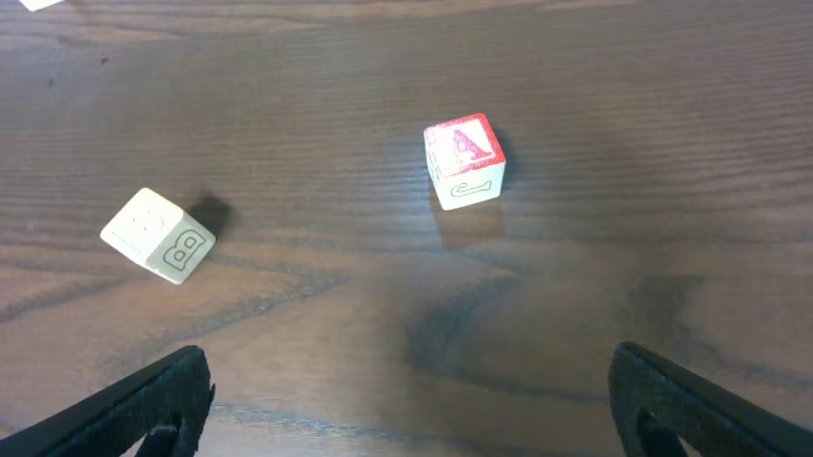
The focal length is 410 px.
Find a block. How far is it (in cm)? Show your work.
Location: (150, 232)
Endpoints: (137, 263), (180, 209)
Size in pixels = sqrt((180 - 137)^2 + (263 - 209)^2) = 69 px
Real size ≈ 2.9 cm
Depth = focal length * real size / size in pixels = 410 * 2.9 / 69 = 17.2 cm
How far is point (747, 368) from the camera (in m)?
0.160
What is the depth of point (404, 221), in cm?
20.5
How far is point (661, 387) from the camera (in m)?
0.074
